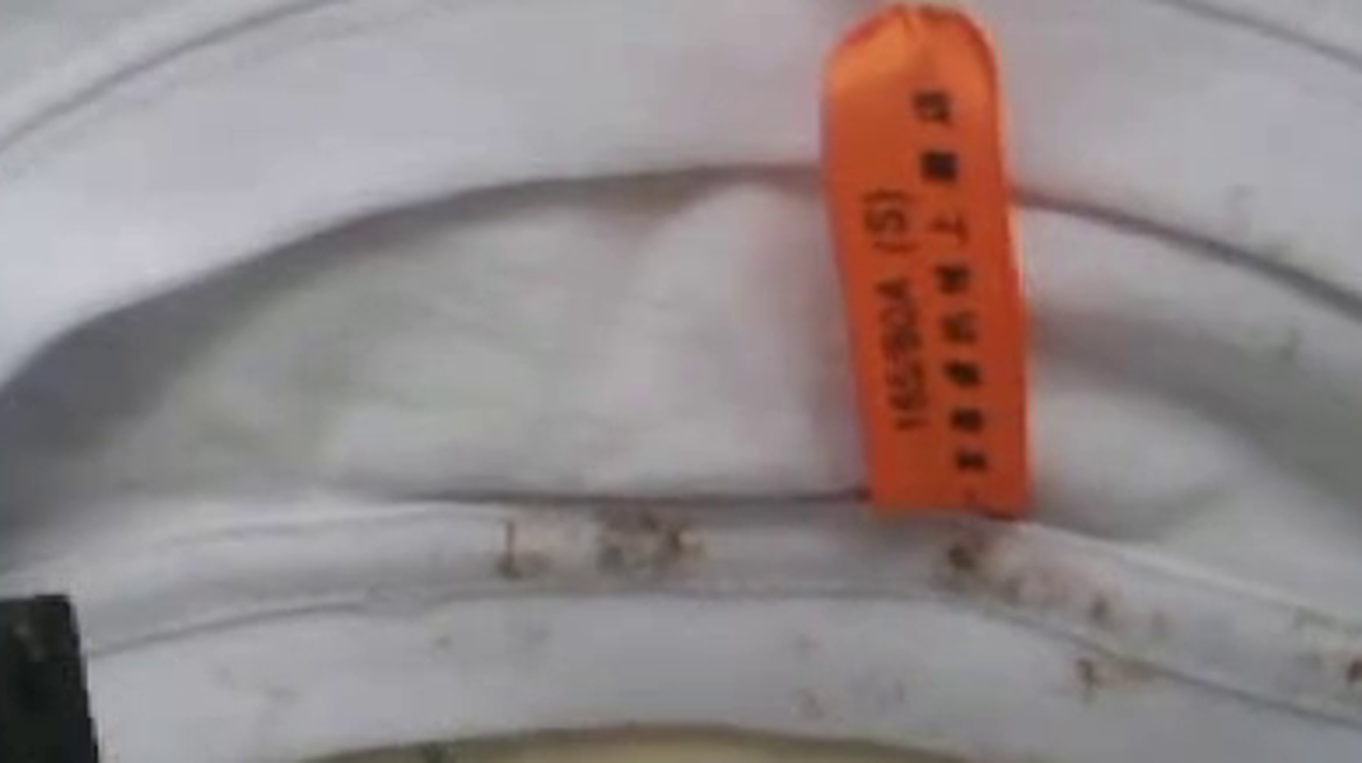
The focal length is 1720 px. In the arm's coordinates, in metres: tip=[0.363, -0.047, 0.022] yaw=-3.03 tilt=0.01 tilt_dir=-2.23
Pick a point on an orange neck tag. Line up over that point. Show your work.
Orange neck tag: pixel (922, 260)
Spot straight below the gripper: (745, 477)
Gap right in the picture ≈ 0.014 m
Gap up in the picture ≈ 0.024 m
Picture right, in the arm's axes = (cos(yaw), sin(yaw)) = (cos(-3.03), sin(-3.03)) = (-0.994, -0.111)
Picture up, in the arm's axes = (-sin(yaw), cos(yaw)) = (0.111, -0.994)
Move = gap right × picture right + gap up × picture up = 0.014 × (-0.994, -0.111) + 0.024 × (0.111, -0.994) = (-0.011, -0.025) m
Target = tip + move = (0.363, -0.047) + (-0.011, -0.025) = (0.352, -0.072) m
Distance to move = √((-0.011)² + (-0.025)²) = 0.027 m
Lined up to begin with (within 0.02 m)? 0.027 ≥ 0.02, so no
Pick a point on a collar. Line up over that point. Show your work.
Collar: pixel (666, 572)
Spot straight below the gripper: (745, 477)
Gap right in the picture ≈ -0.007 m
Gap up in the picture ≈ -0.010 m
Picture right, in the arm's axes = (cos(yaw), sin(yaw)) = (cos(-3.03), sin(-3.03)) = (-0.994, -0.111)
Picture up, in the arm's axes = (-sin(yaw), cos(yaw)) = (0.111, -0.994)
Move = gap right × picture right + gap up × picture up = -0.007 × (-0.994, -0.111) + (-0.010) × (0.111, -0.994) = (0.006, 0.011) m
Target = tip + move = (0.363, -0.047) + (0.006, 0.011) = (0.369, -0.036) m
Distance to move = √(0.006² + 0.011²) = 0.013 m
Lined up to begin with (within 0.02 m)? 0.013 < 0.02, so yes
